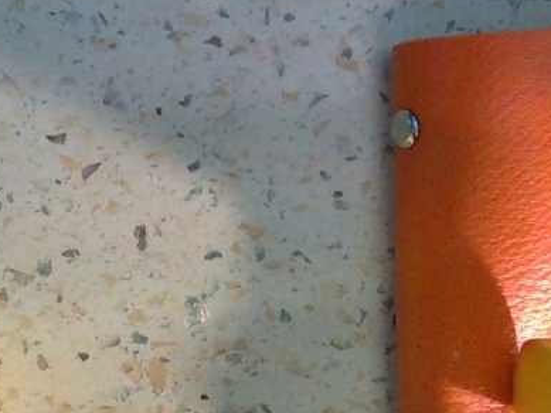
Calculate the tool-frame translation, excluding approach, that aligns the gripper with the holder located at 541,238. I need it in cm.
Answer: right: 4.8 centimeters and up: 2.3 centimeters
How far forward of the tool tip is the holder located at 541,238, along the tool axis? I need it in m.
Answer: 0.006 meters
